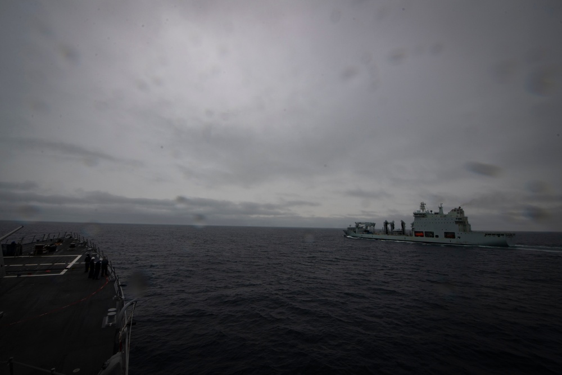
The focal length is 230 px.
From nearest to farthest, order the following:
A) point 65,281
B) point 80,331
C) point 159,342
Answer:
point 80,331 < point 159,342 < point 65,281

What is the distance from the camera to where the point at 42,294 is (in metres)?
16.4

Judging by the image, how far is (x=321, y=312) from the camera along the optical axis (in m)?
20.8

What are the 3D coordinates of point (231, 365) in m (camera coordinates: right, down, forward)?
(-2.88, 10.29, 13.27)

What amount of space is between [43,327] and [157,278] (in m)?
21.4

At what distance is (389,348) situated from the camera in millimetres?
15203

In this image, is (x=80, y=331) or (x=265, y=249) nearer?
(x=80, y=331)

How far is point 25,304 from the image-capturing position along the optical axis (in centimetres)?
1450

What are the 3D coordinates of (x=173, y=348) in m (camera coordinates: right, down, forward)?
(-7.00, 10.49, 14.90)

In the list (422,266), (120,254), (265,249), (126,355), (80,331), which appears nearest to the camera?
(126,355)

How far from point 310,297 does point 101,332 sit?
18.9 meters

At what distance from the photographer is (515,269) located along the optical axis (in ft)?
135

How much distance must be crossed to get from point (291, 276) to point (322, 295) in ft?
30.9

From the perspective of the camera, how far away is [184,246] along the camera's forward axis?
242ft

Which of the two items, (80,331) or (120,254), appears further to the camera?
(120,254)

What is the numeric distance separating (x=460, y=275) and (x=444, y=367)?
30248mm

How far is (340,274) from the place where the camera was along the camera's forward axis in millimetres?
36906

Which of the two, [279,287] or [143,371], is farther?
[279,287]

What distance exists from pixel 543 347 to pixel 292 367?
675 inches

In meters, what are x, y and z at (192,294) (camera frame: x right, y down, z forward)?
(-9.73, 11.80, 25.19)

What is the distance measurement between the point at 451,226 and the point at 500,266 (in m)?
39.6

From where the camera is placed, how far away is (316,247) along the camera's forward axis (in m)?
79.8

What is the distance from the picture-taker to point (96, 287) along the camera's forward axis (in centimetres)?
1836
